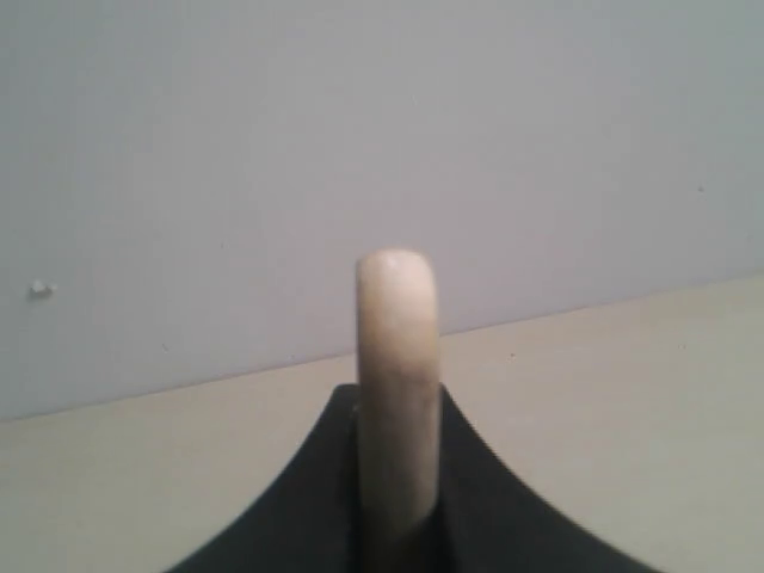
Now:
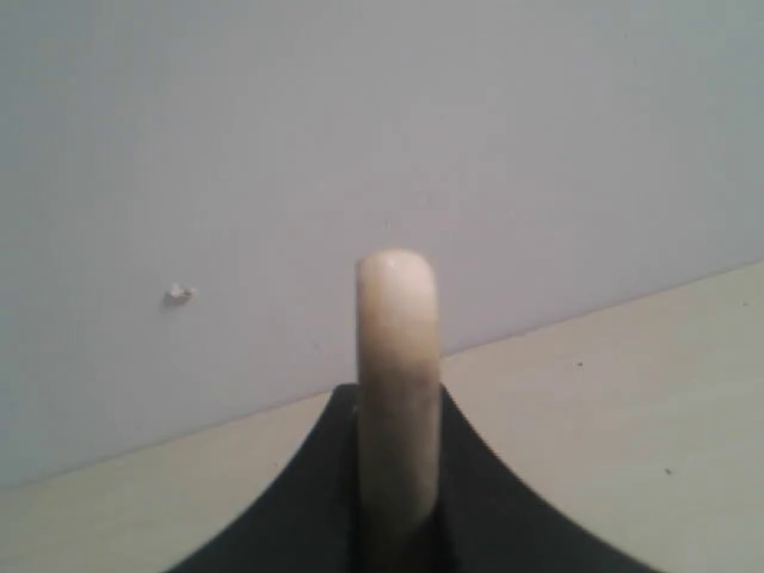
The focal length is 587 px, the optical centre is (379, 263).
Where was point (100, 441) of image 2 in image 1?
out of view
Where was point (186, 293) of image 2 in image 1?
[48, 289]
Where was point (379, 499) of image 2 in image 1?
on the gripper
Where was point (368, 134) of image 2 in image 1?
[204, 168]
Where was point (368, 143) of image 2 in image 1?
[205, 176]
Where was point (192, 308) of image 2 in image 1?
[54, 302]
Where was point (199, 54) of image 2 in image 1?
[54, 84]
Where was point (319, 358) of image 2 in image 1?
[167, 357]
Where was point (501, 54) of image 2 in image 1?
[319, 113]
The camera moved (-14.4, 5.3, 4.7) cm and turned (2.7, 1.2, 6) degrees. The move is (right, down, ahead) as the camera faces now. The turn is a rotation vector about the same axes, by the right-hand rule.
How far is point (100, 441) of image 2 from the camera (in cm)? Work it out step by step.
Match in image 1: out of view, so can't triangulate
Depth ~ 52.0 cm
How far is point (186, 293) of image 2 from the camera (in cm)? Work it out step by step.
Match in image 1: (48, 289)
Lens distortion: small
With the camera's turn undone = (48, 289) rotated by (-2.7, -1.2, -6) degrees = (36, 353)
Shift in x = 36 - 186 = -150 px
Pixels from centre = 36 - 379 = -343 px
Depth = (focal length * move right - pixels from centre * move ahead) / shift = (587 * (-14.4) - (-343) * 4.7) / (-150) = (-8452.8 - (-1612.1)) / (-150) = -6840.7 / (-150) = 45.6 cm
